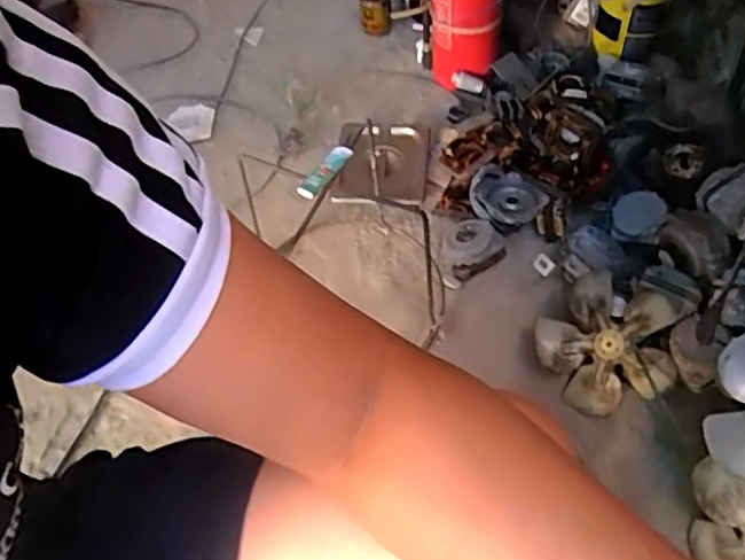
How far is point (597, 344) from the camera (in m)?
0.891
